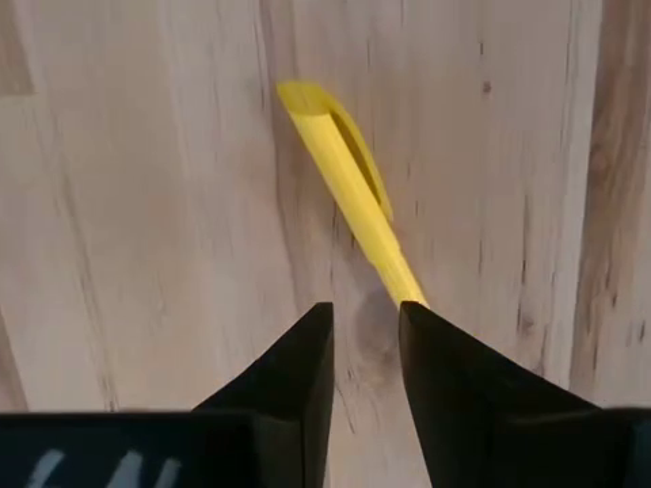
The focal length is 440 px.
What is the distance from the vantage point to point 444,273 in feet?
0.491

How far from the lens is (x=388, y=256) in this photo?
0.140 meters

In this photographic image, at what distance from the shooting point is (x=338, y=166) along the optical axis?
0.131m

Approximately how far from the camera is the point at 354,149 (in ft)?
0.451

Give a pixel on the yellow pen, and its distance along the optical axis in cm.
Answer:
(349, 183), 13.3 cm

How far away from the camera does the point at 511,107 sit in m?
0.132

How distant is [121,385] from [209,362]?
1.64 inches

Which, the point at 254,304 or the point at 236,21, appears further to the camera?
the point at 254,304

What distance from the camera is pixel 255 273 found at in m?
0.159

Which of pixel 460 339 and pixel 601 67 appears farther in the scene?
pixel 601 67

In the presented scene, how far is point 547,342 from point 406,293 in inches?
2.13

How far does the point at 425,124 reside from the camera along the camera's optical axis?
137 millimetres

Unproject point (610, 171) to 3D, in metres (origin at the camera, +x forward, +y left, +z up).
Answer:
(0.133, -0.088, 0.022)

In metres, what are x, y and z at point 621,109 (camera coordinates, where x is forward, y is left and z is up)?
(0.128, -0.088, 0.040)

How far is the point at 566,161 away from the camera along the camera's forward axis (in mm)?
134

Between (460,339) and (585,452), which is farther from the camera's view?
(460,339)

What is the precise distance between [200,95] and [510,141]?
0.100m

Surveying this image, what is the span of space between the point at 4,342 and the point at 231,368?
9.8 centimetres
